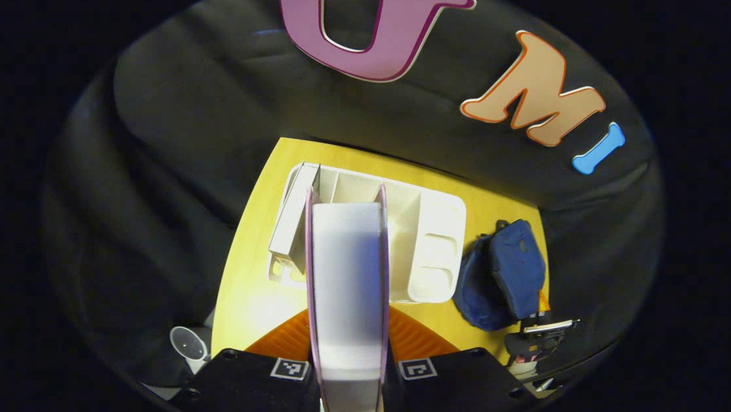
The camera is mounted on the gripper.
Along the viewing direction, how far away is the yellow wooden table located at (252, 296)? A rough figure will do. Estimated at 0.39 m.
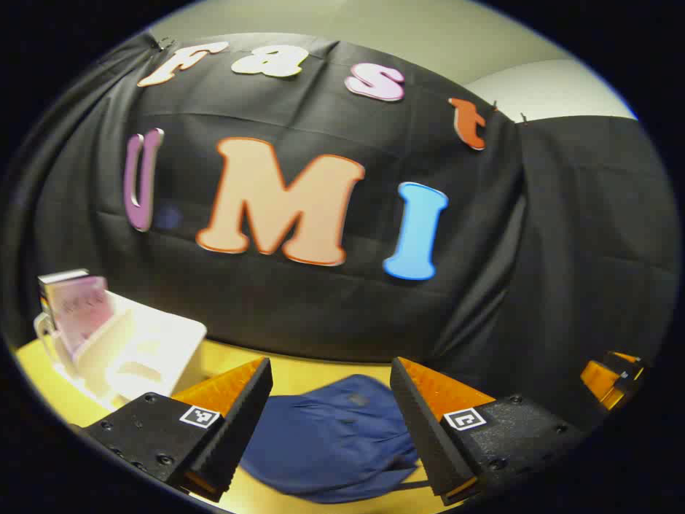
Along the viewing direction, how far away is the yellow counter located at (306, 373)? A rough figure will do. Estimated at 0.55 m.
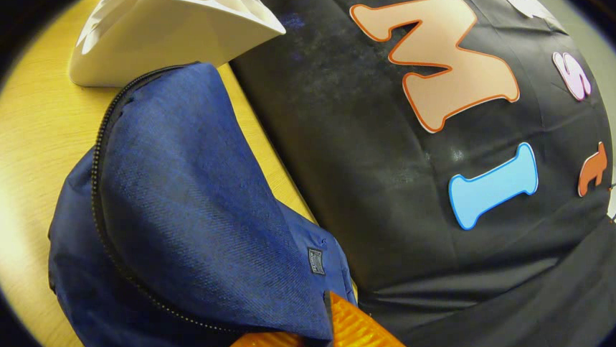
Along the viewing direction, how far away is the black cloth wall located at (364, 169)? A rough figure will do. Estimated at 0.50 m.
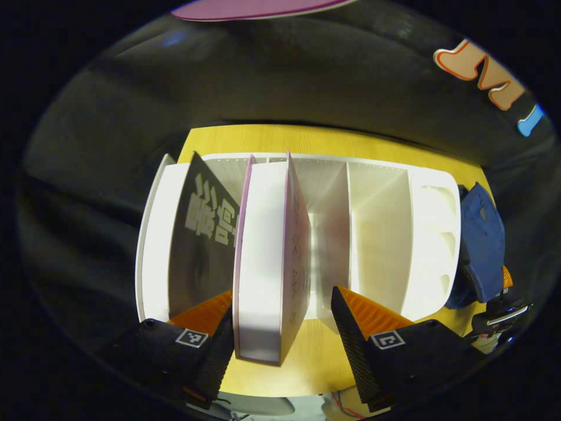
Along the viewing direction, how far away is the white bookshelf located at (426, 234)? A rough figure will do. Estimated at 0.19 m.
